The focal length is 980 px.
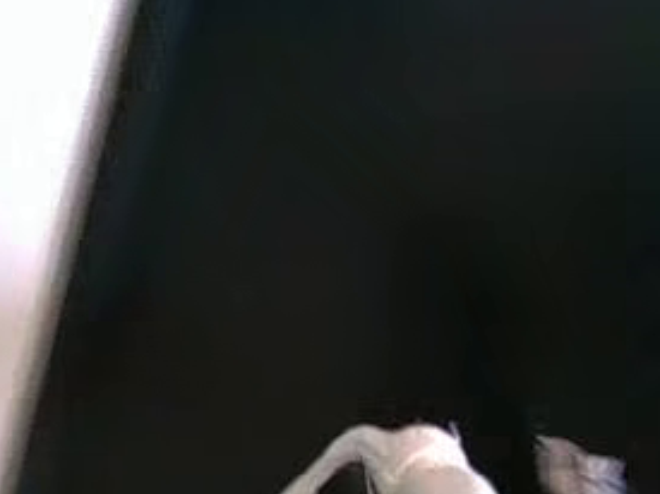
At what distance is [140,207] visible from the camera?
90.0 centimetres

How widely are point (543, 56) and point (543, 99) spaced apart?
36 mm

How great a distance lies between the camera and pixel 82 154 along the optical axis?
791mm

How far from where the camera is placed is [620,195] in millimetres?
886

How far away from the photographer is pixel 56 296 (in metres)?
0.820

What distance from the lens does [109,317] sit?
931 mm

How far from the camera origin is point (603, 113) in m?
0.859

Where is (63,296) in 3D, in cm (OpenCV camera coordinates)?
(-22.5, 4.1, 82.0)

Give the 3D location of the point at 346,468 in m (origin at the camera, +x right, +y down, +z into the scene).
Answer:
(0.002, 0.024, 0.105)

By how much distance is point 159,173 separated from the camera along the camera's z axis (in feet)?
2.929

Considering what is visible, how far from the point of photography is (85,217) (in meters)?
0.804

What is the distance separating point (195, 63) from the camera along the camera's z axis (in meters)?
0.863

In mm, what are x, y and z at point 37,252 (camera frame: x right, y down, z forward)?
(-243, 5, 810)
